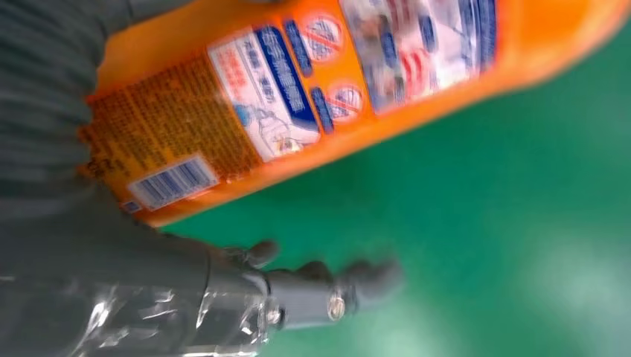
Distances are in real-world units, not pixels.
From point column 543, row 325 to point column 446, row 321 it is 2.6 in.
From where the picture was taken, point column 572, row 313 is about 8.2 in away.
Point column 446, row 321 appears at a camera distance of 8.3 in.
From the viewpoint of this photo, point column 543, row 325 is 8.3 in away.
